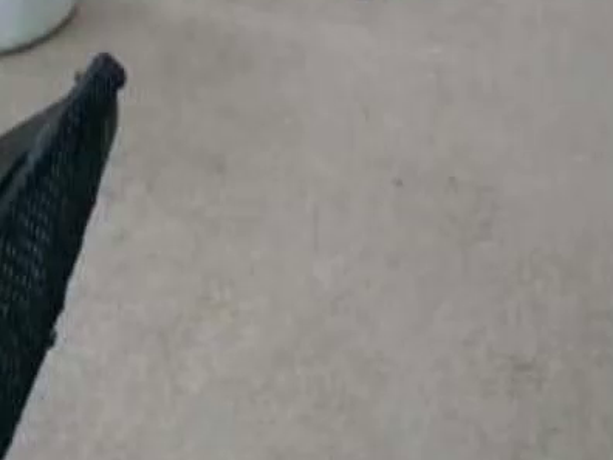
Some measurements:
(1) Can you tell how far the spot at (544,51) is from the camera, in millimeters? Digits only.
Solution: 918
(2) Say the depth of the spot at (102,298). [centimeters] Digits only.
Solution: 62.8
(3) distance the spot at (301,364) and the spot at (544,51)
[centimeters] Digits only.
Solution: 51.0
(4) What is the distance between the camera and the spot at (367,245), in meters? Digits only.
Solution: 0.672
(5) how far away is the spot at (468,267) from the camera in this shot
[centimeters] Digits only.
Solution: 65.3
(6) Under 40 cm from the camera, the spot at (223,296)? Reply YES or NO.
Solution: NO.
